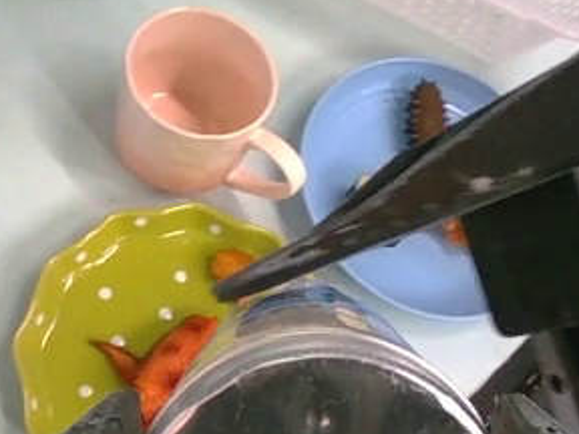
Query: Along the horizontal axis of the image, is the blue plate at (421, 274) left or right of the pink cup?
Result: Right.
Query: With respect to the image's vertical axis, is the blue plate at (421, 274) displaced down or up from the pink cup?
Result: Down.
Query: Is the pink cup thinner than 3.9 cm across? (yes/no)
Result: No.
